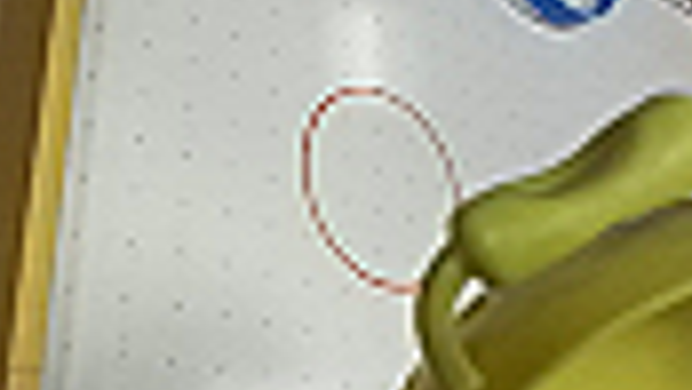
Could you estimate how far pixel 322,27 is from the camera in inches? Format: JSON -> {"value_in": 17.3}
Is pixel 43,27 further back in the scene than pixel 401,330? Format: JSON -> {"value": false}
What is the depth value of pixel 67,266 in inches? Format: JSON -> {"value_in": 11.6}
How much greater is the camera distance to pixel 250,51 than to pixel 568,346 in inches? Format: JSON -> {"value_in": 10.7}
Give the depth of pixel 322,67 relative to the camera. (Unit: inches) Format: JSON -> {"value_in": 16.9}
Determine the distance from pixel 43,27 to pixel 67,266. (Unit: inches) Format: JSON -> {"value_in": 4.3}
Please give distance of pixel 322,67 from pixel 322,27. (Unit: inches) Format: JSON -> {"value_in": 1.1}
